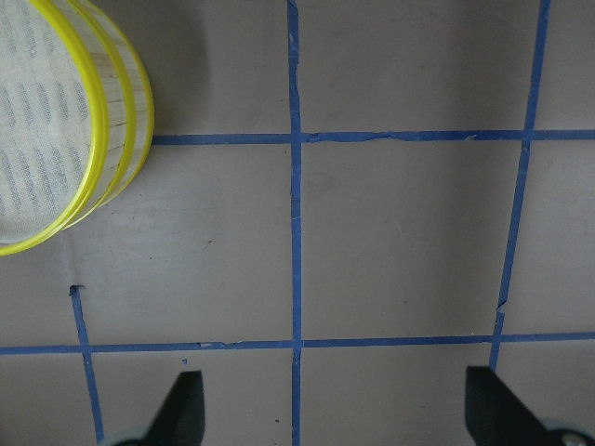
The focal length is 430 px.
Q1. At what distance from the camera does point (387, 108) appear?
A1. 42.2cm from the camera.

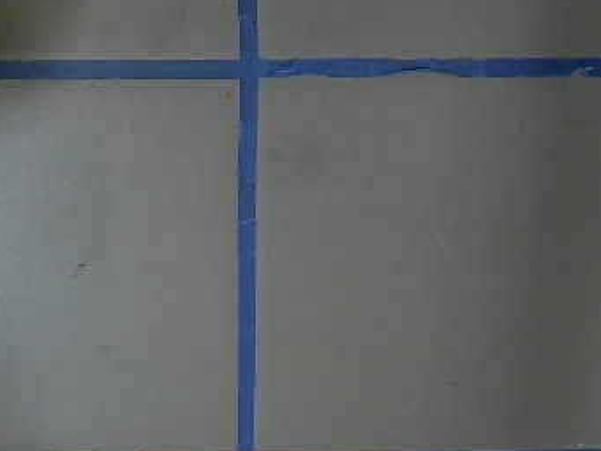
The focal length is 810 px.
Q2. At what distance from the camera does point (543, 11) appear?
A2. 42.7cm from the camera.

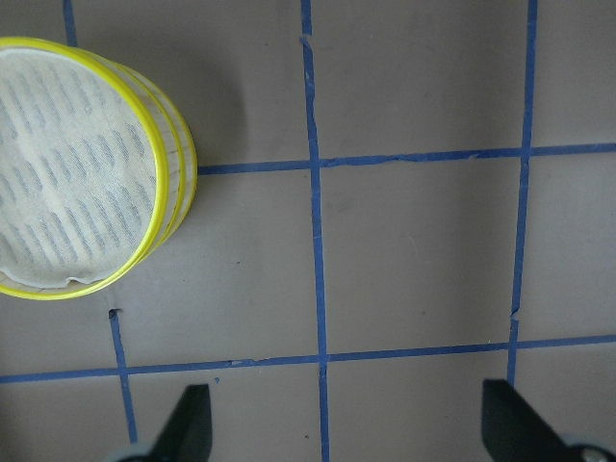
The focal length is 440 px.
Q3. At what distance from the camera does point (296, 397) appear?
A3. 55.4cm from the camera.

